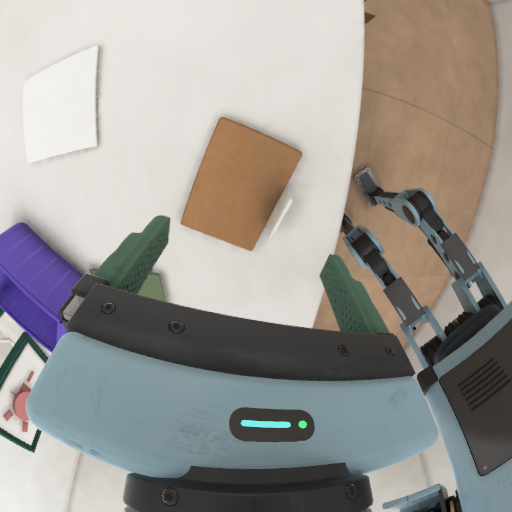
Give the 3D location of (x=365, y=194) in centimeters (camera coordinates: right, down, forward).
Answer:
(52.4, -29.5, 98.2)

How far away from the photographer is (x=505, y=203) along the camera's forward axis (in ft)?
2.51

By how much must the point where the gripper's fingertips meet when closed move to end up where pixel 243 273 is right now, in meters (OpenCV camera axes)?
(-0.014, 0.030, 0.169)

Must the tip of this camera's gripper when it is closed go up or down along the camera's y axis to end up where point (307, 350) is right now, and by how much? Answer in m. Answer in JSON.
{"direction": "down", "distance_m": 0.033}

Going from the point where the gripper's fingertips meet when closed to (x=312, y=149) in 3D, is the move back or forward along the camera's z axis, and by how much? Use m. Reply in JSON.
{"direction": "forward", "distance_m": 0.082}

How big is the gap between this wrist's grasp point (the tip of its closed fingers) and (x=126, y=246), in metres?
0.08

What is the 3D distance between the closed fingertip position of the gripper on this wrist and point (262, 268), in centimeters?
16.8

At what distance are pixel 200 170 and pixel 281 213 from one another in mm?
103

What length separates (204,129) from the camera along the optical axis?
22.1 cm

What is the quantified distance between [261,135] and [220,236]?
13.1cm

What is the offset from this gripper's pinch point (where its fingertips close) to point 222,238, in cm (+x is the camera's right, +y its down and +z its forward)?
(-3.8, -1.7, 13.1)

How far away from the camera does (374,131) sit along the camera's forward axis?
84.2 cm

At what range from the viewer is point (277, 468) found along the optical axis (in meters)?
0.03

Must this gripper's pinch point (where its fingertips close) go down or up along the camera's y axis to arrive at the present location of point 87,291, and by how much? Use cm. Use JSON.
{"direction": "down", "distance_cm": 1.8}

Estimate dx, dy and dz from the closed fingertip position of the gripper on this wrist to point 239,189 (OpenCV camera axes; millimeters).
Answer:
(-15, -70, 99)

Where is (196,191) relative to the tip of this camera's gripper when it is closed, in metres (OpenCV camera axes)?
(-0.065, -0.069, 0.098)

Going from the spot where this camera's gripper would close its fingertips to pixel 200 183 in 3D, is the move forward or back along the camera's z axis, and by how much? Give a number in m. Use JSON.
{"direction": "forward", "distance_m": 0.094}

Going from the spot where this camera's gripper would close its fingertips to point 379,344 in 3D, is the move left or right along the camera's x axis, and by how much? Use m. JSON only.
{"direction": "right", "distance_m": 0.048}

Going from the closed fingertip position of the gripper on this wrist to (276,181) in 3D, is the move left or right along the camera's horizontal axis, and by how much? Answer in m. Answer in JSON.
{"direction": "right", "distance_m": 0.027}

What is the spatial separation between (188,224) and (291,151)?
0.491 ft
